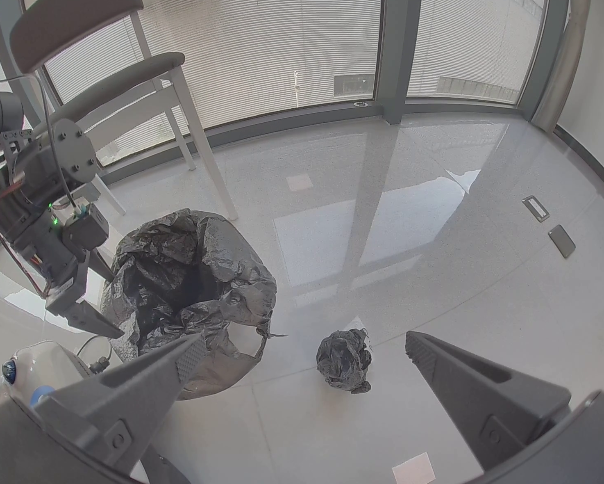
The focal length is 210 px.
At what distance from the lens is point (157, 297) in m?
0.309

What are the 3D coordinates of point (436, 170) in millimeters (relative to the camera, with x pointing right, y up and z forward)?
(508, 266, 689)

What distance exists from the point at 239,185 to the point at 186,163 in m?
0.328

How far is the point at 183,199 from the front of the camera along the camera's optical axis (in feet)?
2.245

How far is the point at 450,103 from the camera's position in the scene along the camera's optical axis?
0.932 meters

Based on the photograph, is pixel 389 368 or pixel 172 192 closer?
pixel 389 368

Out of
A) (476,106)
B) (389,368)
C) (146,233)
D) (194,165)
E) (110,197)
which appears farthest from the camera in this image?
(476,106)

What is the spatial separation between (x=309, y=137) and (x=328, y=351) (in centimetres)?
82.2

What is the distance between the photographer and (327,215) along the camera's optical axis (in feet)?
1.968

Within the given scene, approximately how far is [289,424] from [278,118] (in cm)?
102.0

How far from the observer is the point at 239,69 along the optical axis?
26.75 inches

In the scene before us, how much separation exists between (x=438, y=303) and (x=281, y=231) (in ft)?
1.434

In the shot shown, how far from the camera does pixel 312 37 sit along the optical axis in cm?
63.3

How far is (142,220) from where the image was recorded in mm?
645

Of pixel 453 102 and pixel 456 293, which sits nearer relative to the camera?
pixel 456 293

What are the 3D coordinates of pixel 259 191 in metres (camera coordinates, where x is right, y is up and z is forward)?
(-0.141, 0.164, 0.675)

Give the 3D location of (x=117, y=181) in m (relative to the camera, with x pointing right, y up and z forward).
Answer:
(-0.887, 0.279, 0.792)

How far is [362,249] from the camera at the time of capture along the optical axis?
52.9 centimetres

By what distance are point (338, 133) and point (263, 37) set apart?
507 millimetres

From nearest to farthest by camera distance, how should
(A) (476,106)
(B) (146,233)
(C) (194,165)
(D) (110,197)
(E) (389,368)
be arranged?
(B) (146,233), (E) (389,368), (D) (110,197), (C) (194,165), (A) (476,106)

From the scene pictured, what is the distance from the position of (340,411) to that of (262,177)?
695mm

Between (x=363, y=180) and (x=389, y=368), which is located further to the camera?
(x=363, y=180)

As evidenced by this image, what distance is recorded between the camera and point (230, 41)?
57.7cm
